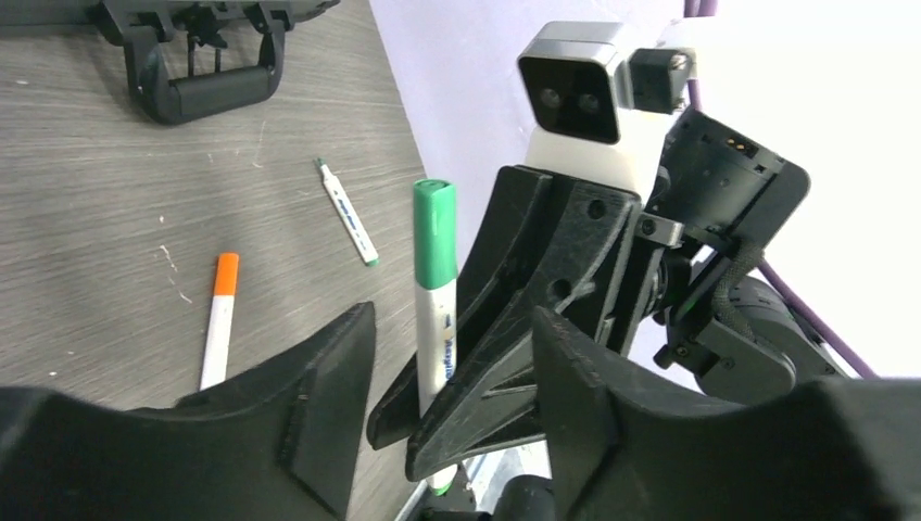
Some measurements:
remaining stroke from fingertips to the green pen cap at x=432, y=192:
14 mm.
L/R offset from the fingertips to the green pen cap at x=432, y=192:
5 mm to the left.
